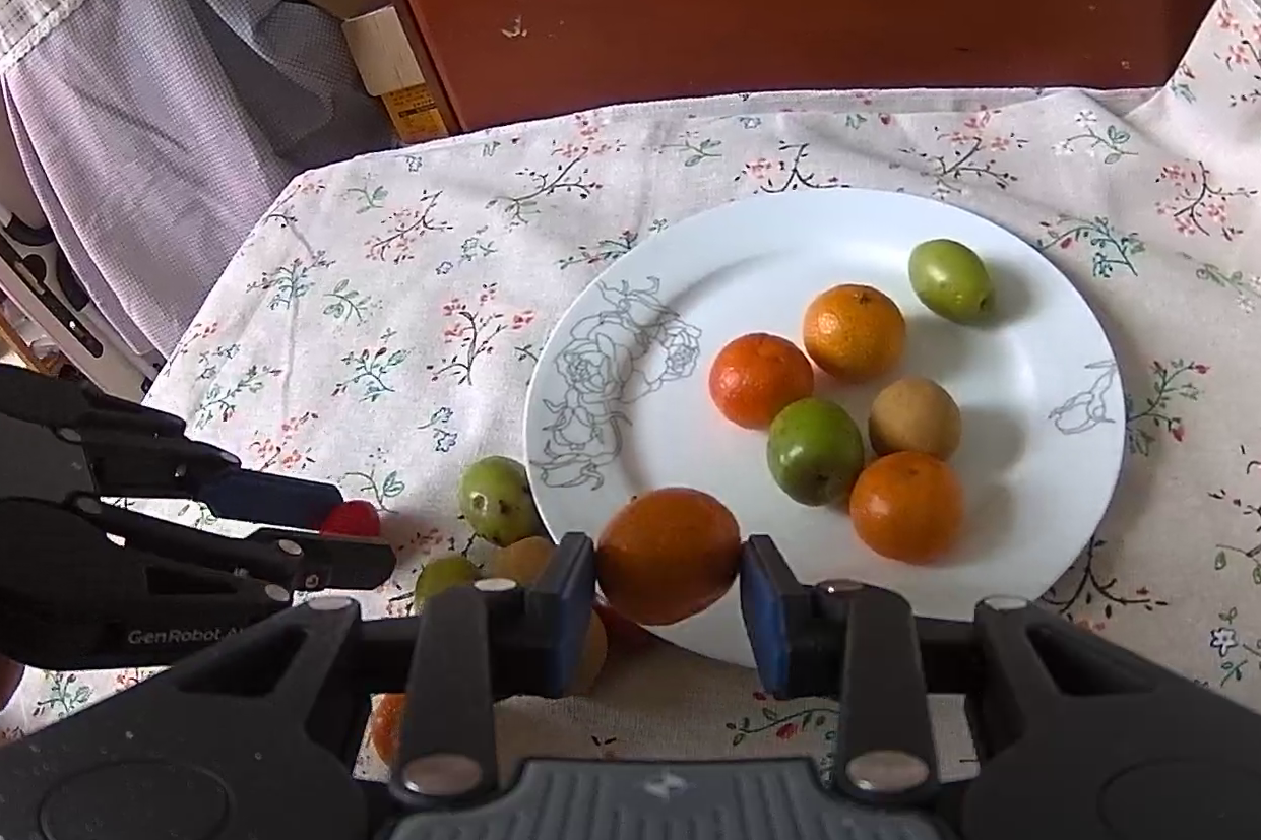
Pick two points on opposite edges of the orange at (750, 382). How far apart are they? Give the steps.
Real size: about 3.2 cm
Edges: (717, 406), (798, 348)
Apparent size = sqrt((798 - 717)^2 + (406 - 348)^2) = 100 px
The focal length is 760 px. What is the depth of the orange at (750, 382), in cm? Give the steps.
Depth = focal length * real size / apparent size = 760 * 3.2 / 100 = 24.3 cm
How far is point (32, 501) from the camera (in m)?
0.144
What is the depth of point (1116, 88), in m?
0.320
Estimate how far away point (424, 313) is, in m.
0.347
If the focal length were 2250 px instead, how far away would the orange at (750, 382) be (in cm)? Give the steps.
Depth = focal length * real size / apparent size = 2250 * 3.2 / 100 = 72.0 cm
